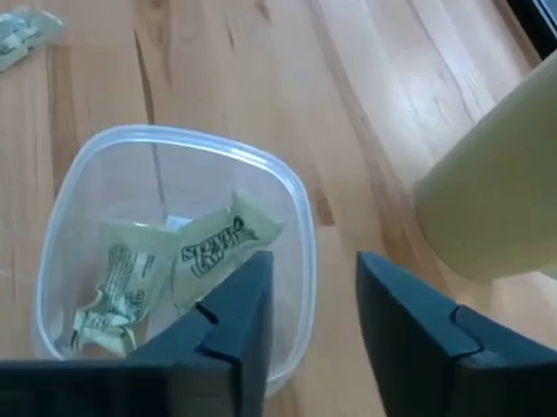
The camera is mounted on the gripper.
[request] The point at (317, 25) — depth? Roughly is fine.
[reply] roughly 29cm
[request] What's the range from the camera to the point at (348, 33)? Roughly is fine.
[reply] roughly 30cm
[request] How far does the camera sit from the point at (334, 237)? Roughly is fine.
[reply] roughly 23cm
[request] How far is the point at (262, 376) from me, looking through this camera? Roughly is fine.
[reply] roughly 8cm
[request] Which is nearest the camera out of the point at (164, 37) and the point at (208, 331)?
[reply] the point at (208, 331)
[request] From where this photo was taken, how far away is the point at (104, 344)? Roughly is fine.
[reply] roughly 16cm
